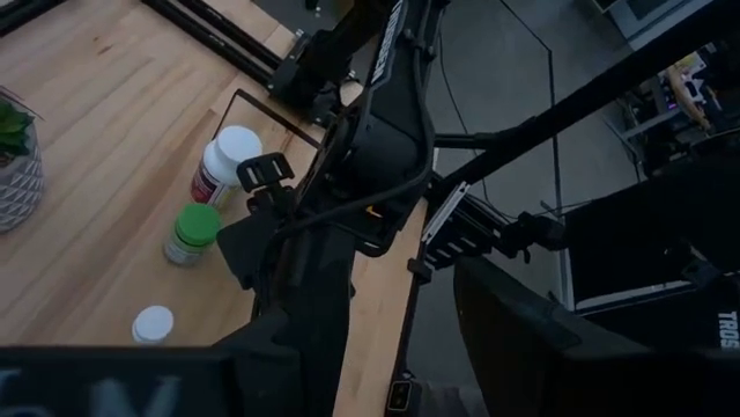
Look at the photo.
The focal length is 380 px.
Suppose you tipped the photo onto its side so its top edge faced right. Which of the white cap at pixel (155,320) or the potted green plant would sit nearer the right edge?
the potted green plant

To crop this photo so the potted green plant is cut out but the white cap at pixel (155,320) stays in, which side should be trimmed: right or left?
left

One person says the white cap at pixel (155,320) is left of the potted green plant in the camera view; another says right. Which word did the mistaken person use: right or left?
left

